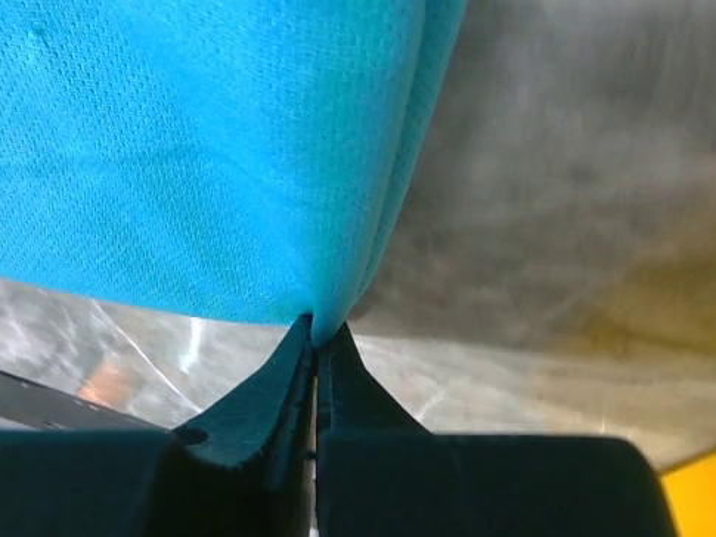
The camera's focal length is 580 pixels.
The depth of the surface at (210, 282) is 129 mm.
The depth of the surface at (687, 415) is 133 mm.
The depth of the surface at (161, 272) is 129 mm.
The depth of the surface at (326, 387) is 96 mm.
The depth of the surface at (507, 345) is 133 mm.
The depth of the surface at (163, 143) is 99 mm.
